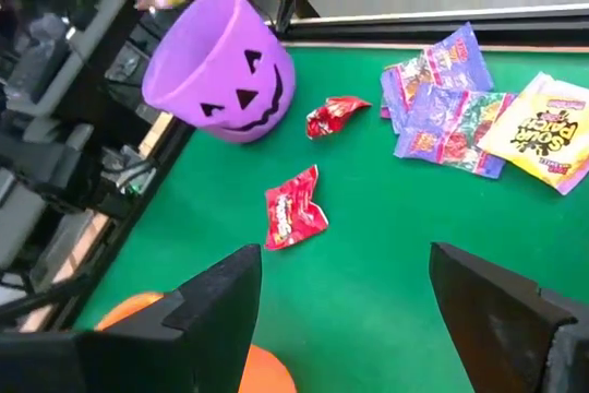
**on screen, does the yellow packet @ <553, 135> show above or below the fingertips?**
The yellow packet @ <553, 135> appears above the fingertips in the image.

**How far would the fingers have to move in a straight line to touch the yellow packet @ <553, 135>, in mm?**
226 mm, roughly.

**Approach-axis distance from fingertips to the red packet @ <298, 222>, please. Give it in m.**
Roughly 0.239 m ahead of the tips.

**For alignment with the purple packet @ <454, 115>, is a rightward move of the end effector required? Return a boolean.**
True

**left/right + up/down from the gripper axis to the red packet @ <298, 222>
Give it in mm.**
To line the gripper up with the red packet @ <298, 222> in its own frame, it should move 31 mm to the left and 97 mm down.

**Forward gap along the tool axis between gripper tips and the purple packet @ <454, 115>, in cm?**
Approximately 22.2 cm.

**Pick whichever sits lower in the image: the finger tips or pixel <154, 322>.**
Pixel <154, 322> is lower in the image.

